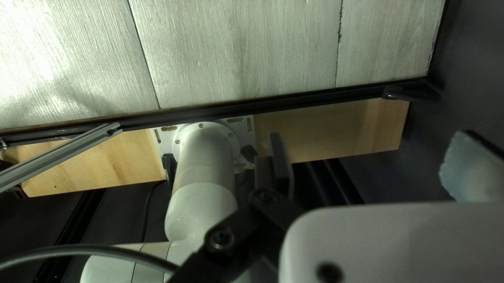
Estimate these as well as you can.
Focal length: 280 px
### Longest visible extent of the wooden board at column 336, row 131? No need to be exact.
around 29 centimeters

